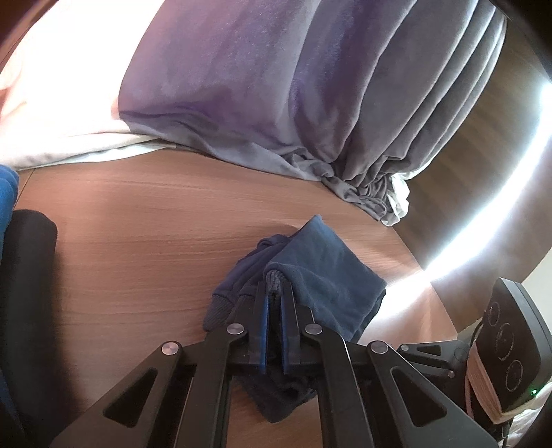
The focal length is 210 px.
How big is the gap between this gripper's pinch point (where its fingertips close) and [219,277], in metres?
0.123

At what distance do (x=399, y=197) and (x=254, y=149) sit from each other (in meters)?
0.484

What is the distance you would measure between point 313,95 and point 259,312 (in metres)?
0.420

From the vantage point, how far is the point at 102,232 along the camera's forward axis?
185 millimetres

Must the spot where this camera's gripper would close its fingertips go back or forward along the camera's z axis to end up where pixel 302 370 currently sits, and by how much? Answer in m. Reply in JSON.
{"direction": "back", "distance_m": 0.067}

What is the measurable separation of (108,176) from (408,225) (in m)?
0.813

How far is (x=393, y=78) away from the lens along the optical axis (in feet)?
0.975

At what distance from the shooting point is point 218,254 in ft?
0.840

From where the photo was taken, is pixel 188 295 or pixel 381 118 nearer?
pixel 188 295

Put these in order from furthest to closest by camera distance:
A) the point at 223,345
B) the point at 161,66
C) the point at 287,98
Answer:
the point at 287,98 > the point at 161,66 > the point at 223,345

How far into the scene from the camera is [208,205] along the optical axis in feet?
0.975

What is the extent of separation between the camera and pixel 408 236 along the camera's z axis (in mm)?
633

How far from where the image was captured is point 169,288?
0.197m

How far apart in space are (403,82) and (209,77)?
14.65 inches

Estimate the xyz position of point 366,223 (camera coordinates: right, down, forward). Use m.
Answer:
(0.262, -0.027, 0.555)

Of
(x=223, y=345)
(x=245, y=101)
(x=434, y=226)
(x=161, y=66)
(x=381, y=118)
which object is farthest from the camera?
(x=434, y=226)

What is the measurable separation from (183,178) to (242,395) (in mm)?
304

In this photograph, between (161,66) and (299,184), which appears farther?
(299,184)

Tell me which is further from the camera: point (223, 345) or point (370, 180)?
point (370, 180)

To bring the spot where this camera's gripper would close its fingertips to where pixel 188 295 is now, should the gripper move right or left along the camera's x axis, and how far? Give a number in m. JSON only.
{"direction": "left", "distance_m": 0.088}

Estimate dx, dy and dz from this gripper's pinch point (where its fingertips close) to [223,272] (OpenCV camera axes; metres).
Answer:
(-0.058, 0.012, 0.113)

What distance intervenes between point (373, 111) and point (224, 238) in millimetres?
393

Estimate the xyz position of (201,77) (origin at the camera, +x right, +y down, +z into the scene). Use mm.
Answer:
(-92, -199, 208)

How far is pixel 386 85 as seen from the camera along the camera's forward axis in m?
0.314

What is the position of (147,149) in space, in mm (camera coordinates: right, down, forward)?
(-203, -136, 282)

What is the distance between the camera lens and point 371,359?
0.059 meters

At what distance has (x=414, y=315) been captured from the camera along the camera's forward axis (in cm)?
40.2
